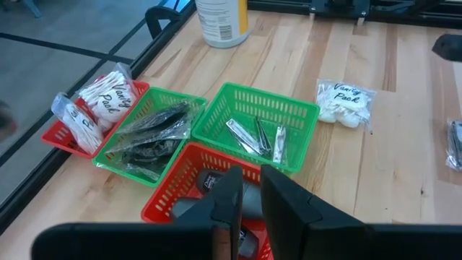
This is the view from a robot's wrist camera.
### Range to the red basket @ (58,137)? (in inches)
14.8

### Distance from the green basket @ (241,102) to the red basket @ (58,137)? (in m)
0.302

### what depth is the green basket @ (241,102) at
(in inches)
15.3

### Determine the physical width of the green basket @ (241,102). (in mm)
152

